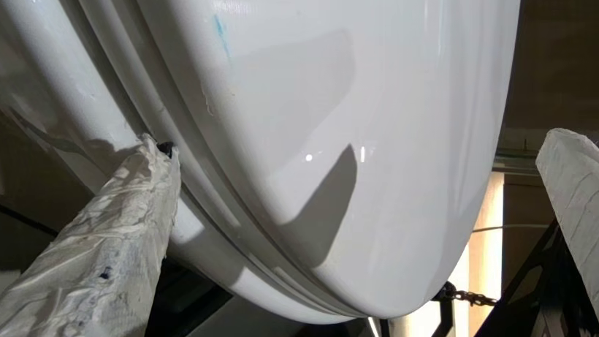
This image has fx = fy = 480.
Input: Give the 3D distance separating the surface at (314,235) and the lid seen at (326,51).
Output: about 2.3 in
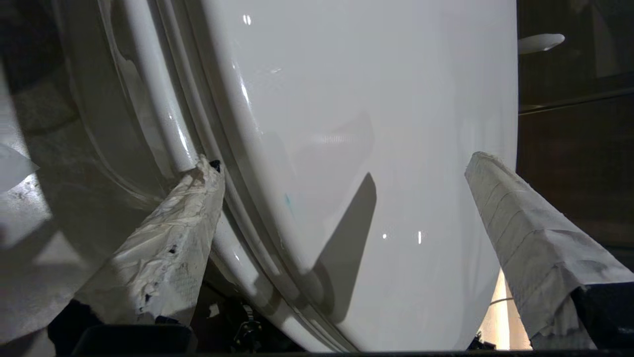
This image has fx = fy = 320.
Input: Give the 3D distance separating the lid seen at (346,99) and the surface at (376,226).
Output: about 2.6 in
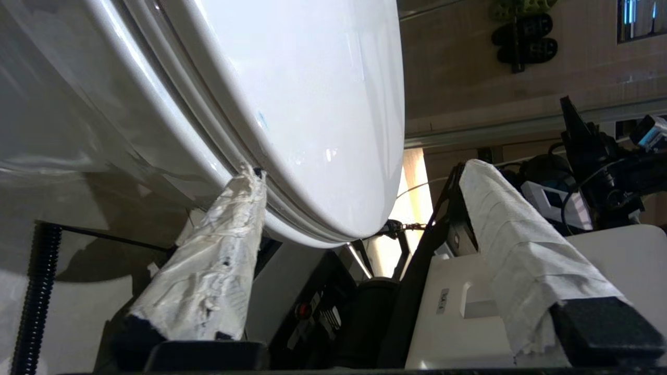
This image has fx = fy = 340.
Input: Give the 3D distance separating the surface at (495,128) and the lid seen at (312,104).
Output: about 42.8 in
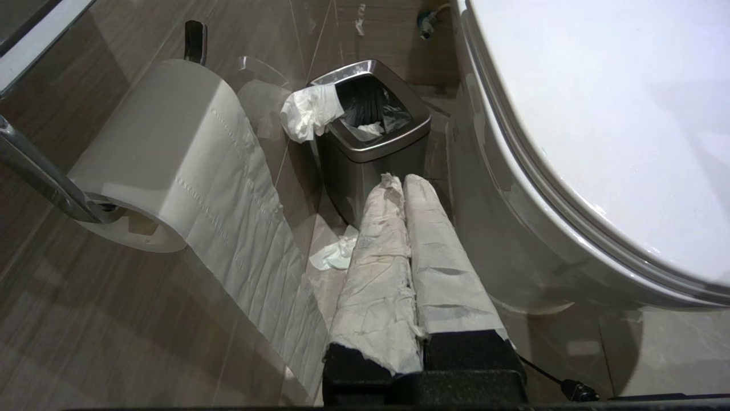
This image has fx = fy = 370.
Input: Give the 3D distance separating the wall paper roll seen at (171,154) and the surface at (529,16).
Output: about 20.7 in
